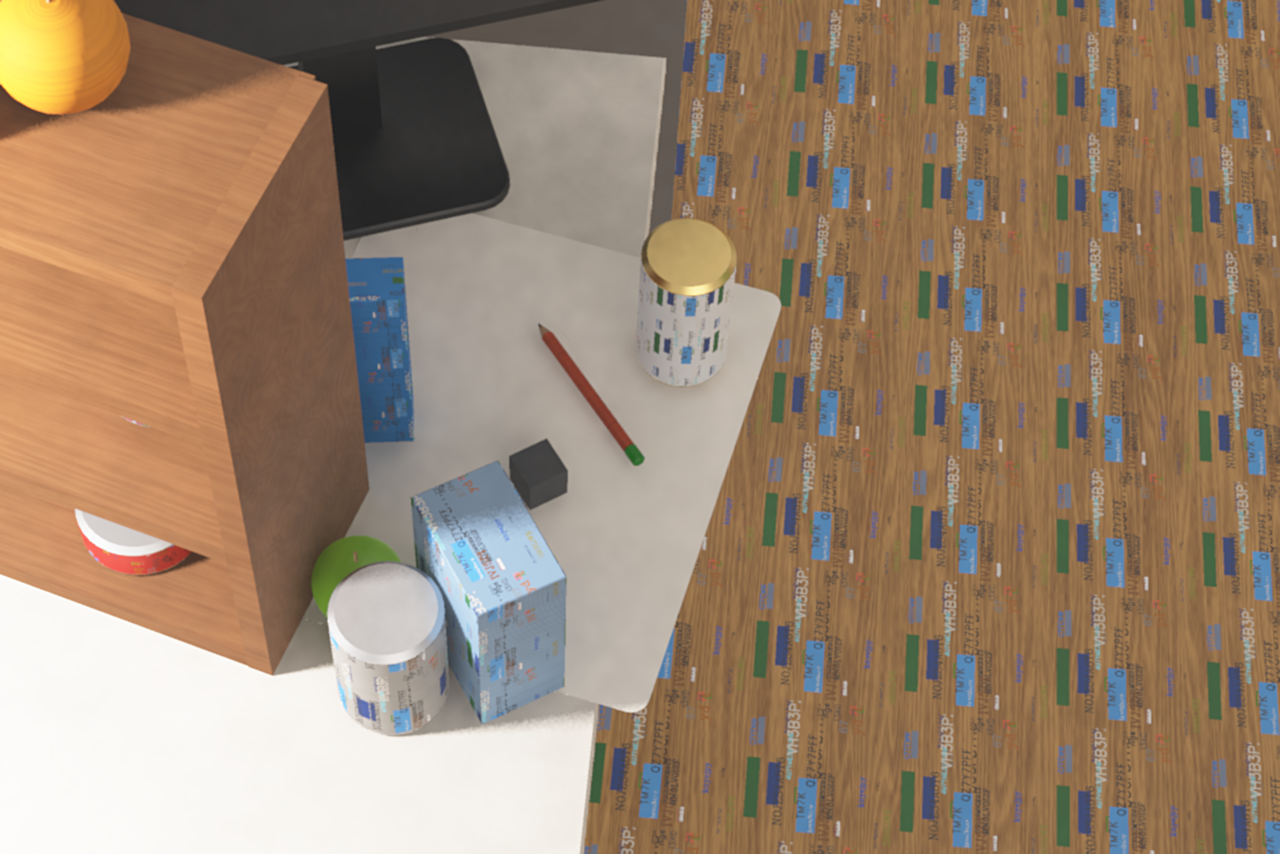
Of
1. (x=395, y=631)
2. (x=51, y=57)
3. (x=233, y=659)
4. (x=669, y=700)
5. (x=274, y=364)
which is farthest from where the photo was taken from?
(x=669, y=700)

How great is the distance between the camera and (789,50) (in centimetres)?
329.5

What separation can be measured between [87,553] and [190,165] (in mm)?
435

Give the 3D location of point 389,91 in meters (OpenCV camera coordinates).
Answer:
(-0.193, -0.258, 2.008)

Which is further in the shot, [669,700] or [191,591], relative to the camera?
[669,700]

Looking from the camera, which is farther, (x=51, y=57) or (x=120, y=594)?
(x=120, y=594)

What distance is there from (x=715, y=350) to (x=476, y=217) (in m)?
0.229

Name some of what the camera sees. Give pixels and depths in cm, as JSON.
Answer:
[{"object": "block", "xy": [538, 474], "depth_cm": 180.3}, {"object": "pencil", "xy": [592, 397], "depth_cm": 186.4}]

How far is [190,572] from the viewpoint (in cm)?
176.6

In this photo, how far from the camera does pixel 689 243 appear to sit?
1800 mm

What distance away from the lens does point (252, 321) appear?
57.81 inches

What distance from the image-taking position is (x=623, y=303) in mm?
1920

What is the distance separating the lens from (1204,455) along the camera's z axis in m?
2.989

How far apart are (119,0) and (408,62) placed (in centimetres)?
30.2

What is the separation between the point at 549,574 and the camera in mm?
1621

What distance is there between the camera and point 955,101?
3259 millimetres

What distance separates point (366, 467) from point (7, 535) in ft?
0.813

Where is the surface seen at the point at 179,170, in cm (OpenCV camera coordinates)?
(-25.1, -14.0, 142.3)
